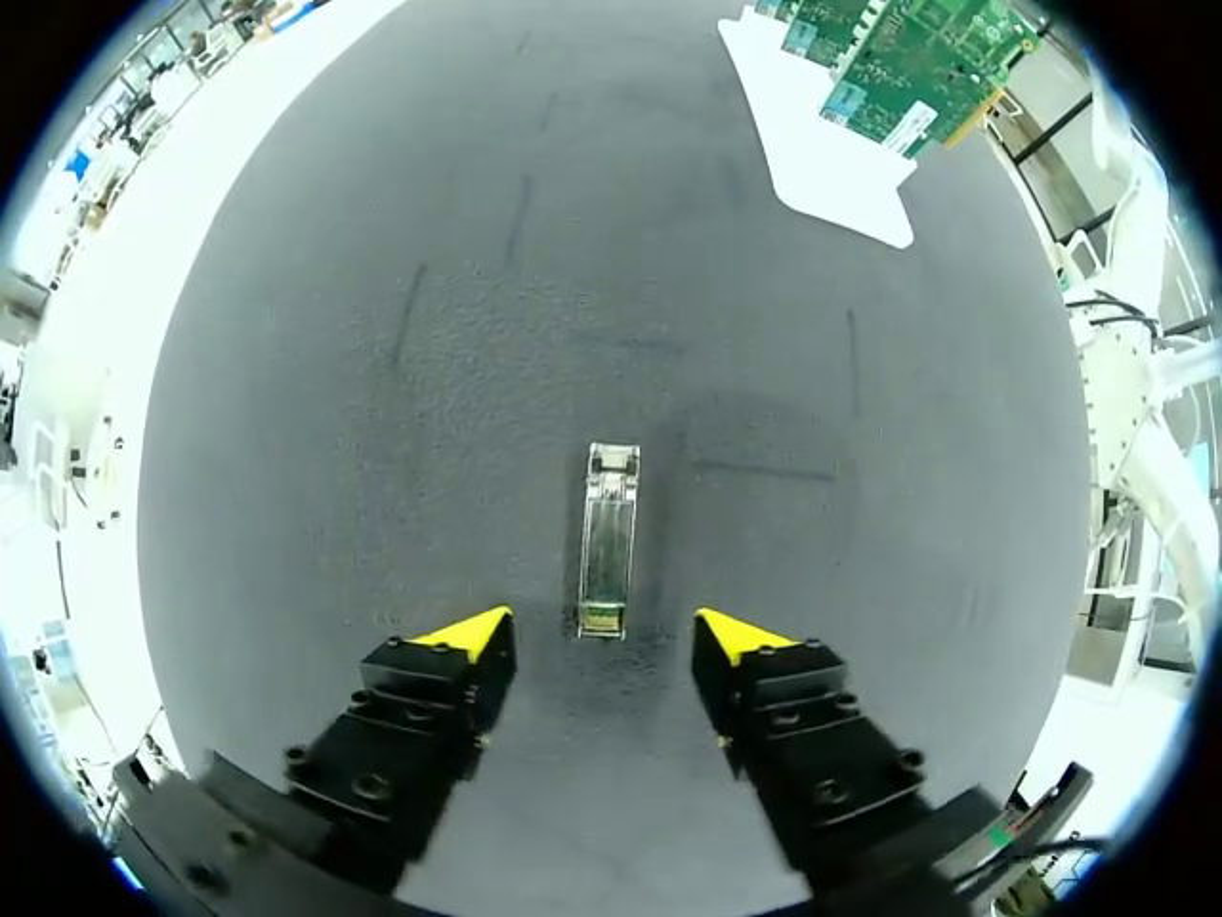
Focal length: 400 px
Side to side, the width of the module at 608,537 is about 0.6 in.
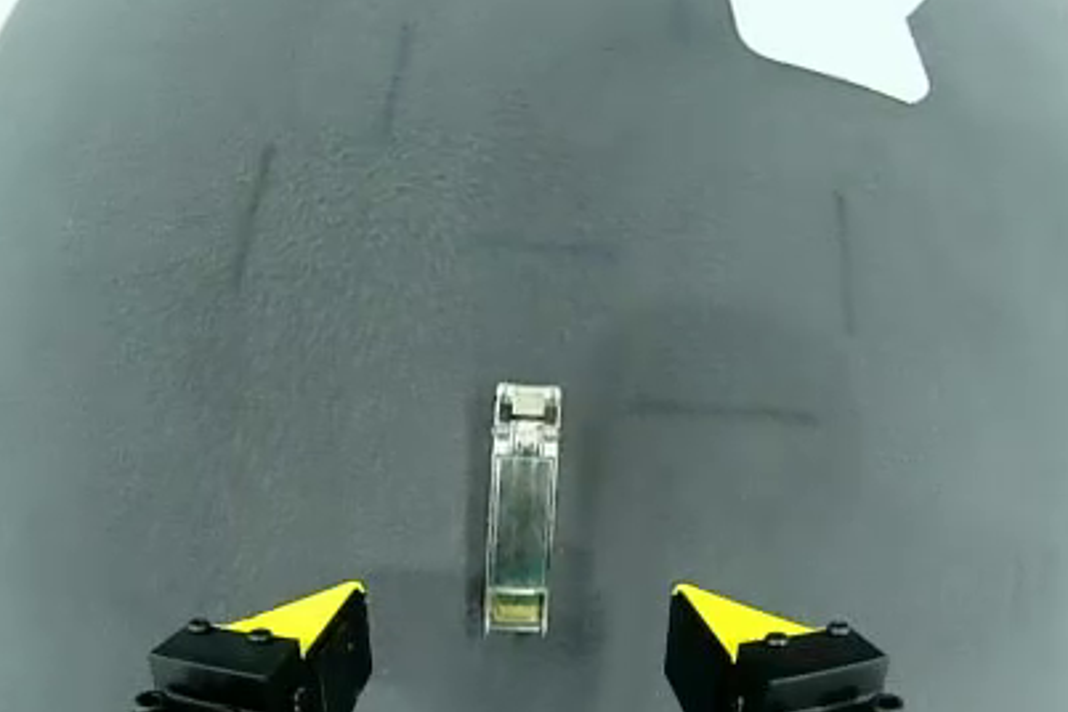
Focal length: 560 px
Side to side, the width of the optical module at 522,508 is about 0.6 in.
